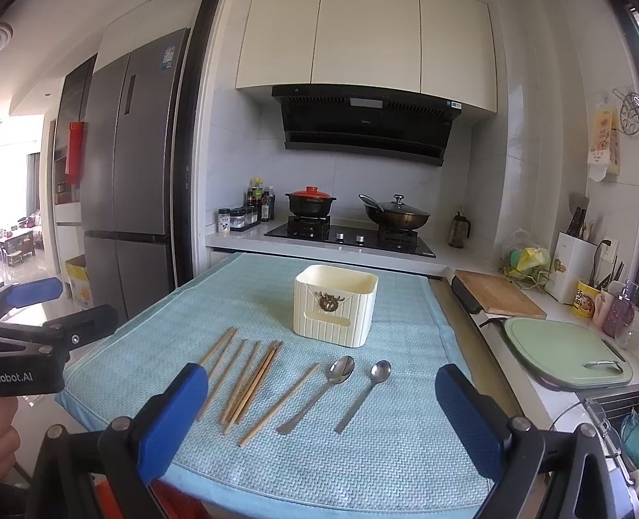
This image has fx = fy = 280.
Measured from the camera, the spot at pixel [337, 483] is 9.8 in away.
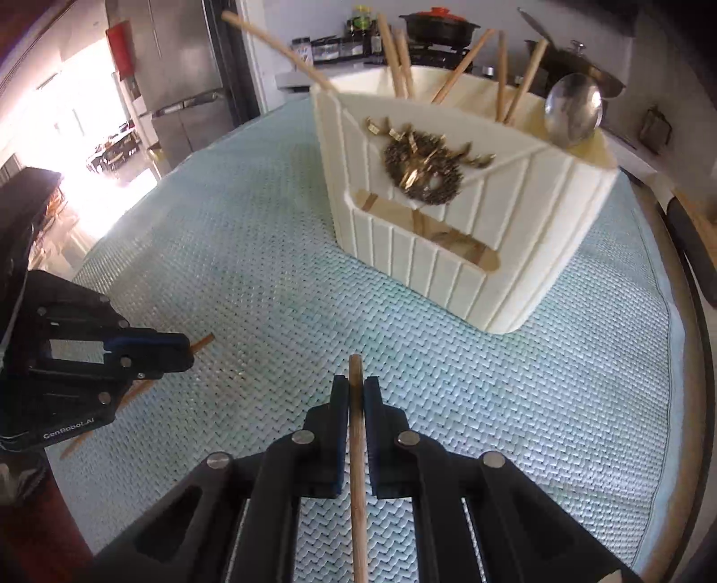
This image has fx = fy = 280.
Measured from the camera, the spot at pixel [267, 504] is 2.0 in away.
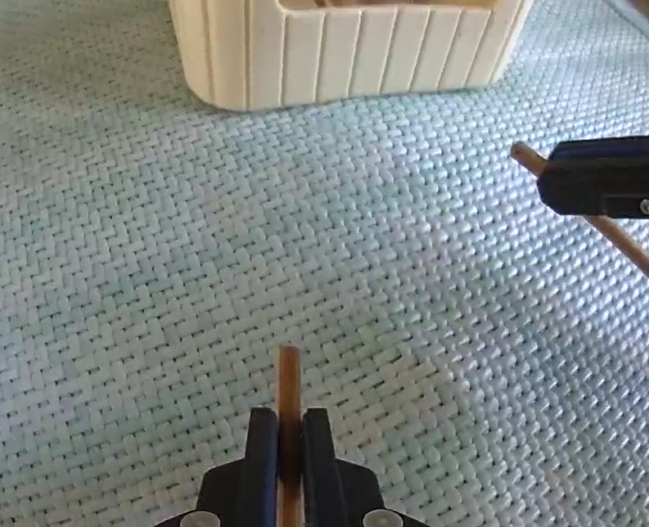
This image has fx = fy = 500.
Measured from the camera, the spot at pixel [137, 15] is 9.6 in away.
